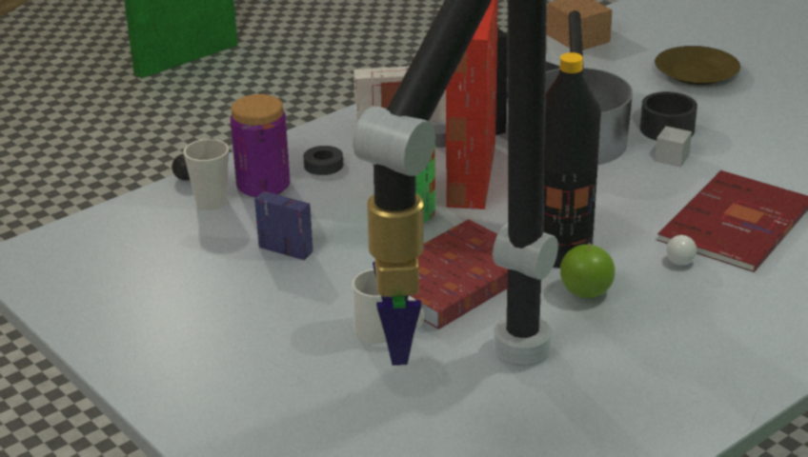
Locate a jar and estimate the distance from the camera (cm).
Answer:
[259, 145], 214.7 cm

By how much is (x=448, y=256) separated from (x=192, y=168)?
0.42 m

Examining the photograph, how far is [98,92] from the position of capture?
14.222 feet

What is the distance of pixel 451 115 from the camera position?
208.2cm

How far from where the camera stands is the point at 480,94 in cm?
205.8

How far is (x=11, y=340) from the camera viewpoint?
3.27 meters

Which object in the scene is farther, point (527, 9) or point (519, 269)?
point (519, 269)

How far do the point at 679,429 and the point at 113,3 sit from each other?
11.857 feet

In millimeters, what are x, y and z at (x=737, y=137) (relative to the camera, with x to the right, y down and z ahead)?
(550, -150, 2339)

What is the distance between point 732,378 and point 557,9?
103.2 cm

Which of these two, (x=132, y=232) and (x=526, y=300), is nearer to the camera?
(x=526, y=300)

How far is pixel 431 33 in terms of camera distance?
144.4cm

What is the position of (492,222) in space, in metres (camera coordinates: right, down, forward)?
(0.133, -0.009, 2.131)

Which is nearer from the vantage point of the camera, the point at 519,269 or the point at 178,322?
the point at 519,269

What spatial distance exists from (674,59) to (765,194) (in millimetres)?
487

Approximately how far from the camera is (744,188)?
85.78 inches

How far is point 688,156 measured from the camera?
228.8cm

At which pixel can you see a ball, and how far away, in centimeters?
(681, 250), 199.7 centimeters

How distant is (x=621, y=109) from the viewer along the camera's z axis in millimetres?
2236
